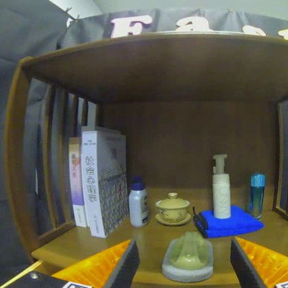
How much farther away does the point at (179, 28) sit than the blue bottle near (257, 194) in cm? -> 67.2
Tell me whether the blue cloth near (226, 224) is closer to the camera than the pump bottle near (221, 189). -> yes
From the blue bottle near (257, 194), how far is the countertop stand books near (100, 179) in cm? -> 35.6
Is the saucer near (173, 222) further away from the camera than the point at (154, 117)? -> no
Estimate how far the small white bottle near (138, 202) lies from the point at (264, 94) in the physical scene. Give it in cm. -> 42.7
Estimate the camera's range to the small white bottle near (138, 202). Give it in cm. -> 42.5
